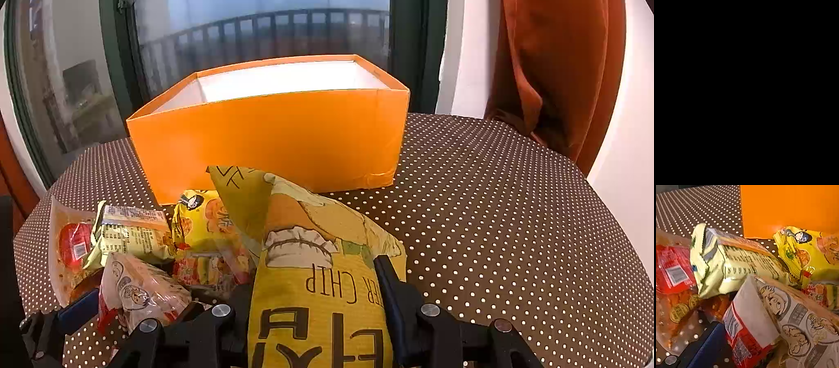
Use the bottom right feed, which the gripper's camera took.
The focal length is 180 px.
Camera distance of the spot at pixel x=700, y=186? About 62 centimeters.
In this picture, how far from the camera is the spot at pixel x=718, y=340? The depth is 10 centimeters.
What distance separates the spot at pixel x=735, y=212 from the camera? Estimated at 30 centimeters.
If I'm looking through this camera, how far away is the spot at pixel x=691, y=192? The depth is 43 centimeters.
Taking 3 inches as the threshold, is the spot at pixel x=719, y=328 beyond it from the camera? yes
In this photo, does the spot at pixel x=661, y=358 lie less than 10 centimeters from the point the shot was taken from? no
